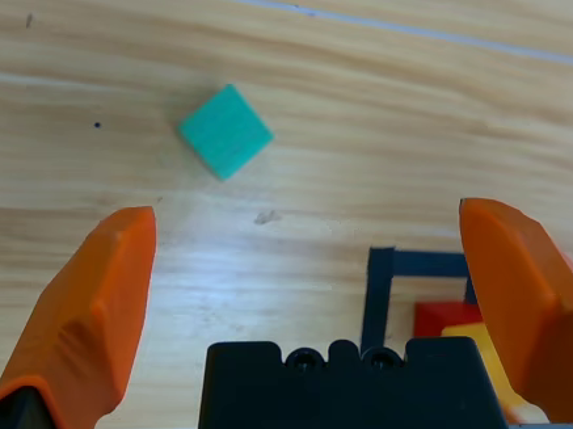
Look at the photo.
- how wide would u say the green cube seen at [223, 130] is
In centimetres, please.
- Maybe 4.1 cm.
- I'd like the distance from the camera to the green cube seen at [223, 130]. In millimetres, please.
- Approximately 293 mm.
